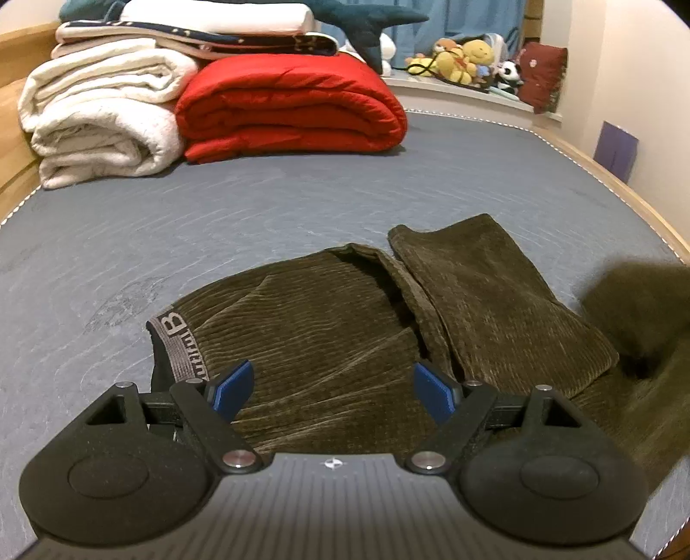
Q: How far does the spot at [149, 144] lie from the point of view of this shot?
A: 61.2 cm
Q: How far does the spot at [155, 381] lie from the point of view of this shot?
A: 27.4 cm
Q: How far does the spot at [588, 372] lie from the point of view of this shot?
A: 27.2 cm
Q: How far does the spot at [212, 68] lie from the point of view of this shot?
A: 61.3 cm
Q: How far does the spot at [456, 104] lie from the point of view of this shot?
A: 114.2 cm
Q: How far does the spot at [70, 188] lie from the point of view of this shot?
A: 67.5 cm
